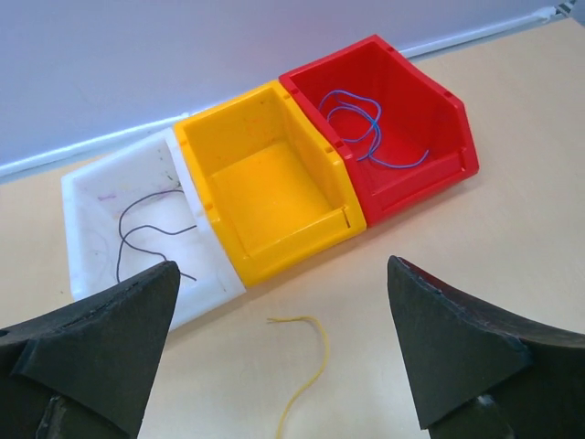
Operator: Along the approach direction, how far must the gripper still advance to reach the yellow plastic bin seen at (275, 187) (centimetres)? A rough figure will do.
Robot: 20 centimetres forward.
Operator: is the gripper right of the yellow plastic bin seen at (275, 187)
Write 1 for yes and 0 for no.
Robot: 1
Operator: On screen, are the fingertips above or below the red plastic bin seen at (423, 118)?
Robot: The fingertips appear below the red plastic bin seen at (423, 118) in the image.
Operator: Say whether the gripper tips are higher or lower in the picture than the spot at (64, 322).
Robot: In the picture, the gripper tips appear higher than the spot at (64, 322).
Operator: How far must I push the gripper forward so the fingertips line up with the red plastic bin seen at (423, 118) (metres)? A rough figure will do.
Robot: 0.23 metres.
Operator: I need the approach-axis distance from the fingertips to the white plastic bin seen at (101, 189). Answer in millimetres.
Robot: 184 millimetres ahead.
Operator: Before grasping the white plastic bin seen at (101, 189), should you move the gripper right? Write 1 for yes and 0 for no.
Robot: 0
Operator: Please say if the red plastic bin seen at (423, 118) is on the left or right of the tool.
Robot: I'd say right.
